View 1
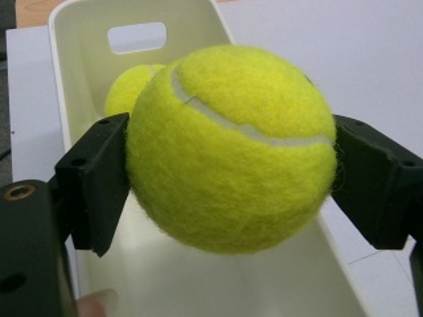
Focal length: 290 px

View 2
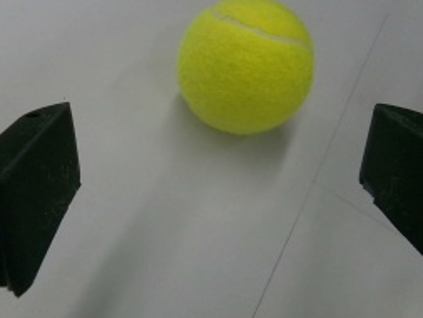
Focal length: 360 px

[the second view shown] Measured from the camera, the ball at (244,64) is 15.0 cm away.
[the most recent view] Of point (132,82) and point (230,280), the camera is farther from point (132,82).
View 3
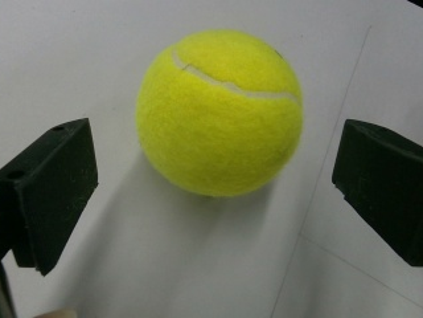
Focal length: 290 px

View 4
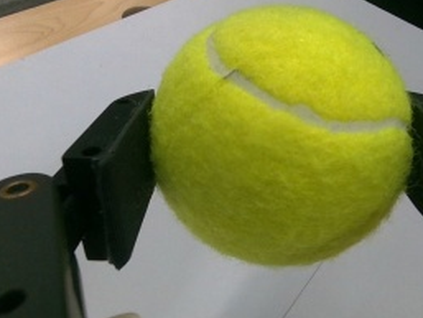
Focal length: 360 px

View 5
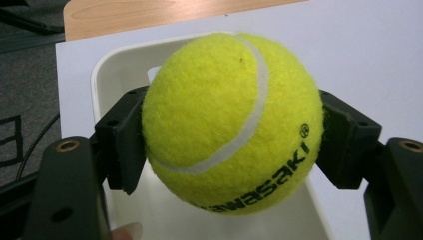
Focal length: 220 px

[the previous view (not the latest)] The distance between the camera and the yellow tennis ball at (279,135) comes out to 7.4 cm.
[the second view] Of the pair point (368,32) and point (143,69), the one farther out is point (368,32).
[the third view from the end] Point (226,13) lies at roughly 20.4 cm from the camera.
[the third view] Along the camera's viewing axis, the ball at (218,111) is 8.7 cm out.
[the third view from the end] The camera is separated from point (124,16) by 18.1 cm.
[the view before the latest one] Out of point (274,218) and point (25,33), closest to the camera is point (274,218).
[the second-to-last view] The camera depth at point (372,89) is 7.7 cm.
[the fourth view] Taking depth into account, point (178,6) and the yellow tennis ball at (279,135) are 38.6 cm apart.
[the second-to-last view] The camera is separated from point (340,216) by 7.8 cm.
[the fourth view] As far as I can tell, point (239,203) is 8.1 cm from the camera.
